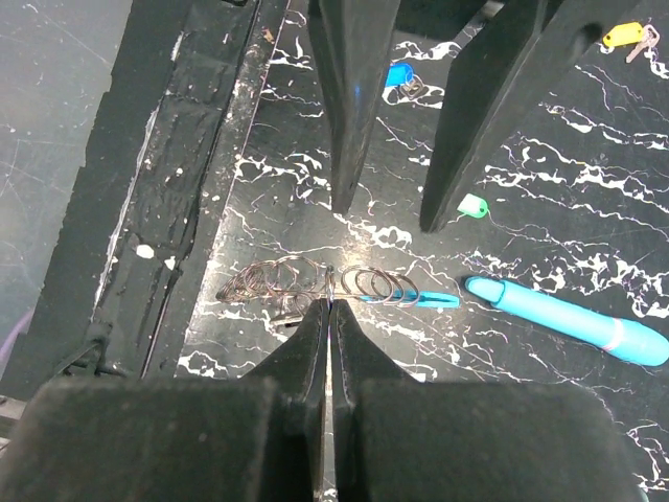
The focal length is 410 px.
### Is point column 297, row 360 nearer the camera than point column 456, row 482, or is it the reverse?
point column 456, row 482

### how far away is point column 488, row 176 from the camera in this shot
46 cm

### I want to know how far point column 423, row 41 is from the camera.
46 cm

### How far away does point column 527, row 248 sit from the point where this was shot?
47 cm

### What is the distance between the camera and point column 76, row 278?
42 cm

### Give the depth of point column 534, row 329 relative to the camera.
47 cm

